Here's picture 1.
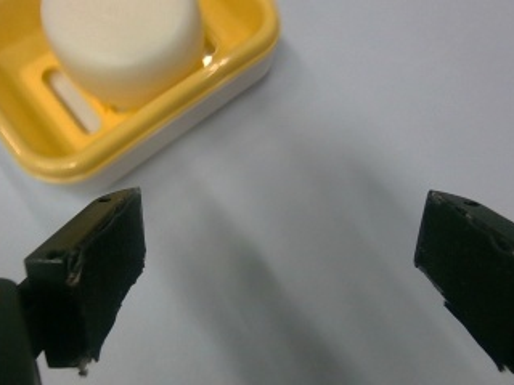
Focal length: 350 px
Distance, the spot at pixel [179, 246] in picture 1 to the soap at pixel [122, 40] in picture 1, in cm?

9.0

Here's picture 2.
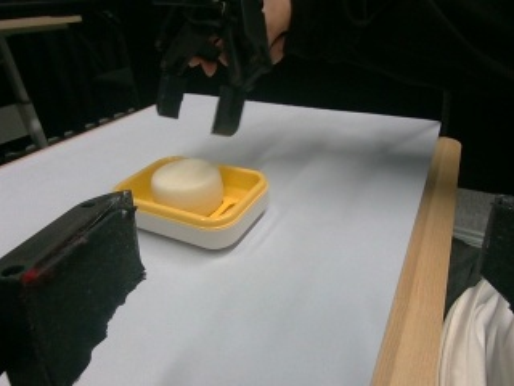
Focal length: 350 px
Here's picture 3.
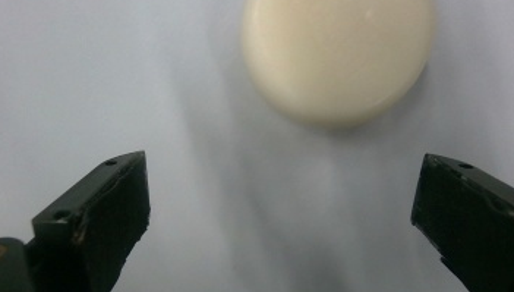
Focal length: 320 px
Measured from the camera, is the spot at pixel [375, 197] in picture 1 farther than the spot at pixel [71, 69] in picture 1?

Yes.

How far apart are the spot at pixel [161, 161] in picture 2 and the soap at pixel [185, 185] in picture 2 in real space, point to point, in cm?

8.3

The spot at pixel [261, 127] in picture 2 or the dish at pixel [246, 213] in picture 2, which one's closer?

dish at pixel [246, 213] in picture 2

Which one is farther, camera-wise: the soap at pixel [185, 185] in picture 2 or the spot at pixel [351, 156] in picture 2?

spot at pixel [351, 156] in picture 2

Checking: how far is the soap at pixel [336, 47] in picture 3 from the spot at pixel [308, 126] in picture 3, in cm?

4.7

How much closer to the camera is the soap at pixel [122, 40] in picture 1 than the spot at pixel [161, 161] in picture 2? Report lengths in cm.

24.1

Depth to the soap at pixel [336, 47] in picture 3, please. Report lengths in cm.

10.1

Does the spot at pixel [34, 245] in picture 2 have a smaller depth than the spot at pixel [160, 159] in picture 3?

Yes.

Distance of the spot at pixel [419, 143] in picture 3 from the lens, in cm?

14.5

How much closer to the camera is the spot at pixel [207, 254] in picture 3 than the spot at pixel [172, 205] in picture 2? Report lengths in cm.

15.7

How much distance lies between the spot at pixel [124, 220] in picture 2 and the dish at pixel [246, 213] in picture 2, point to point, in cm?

21.5

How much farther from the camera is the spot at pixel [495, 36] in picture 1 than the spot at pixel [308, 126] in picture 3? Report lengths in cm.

7.3

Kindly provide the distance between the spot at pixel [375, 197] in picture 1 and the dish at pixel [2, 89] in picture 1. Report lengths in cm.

18.1

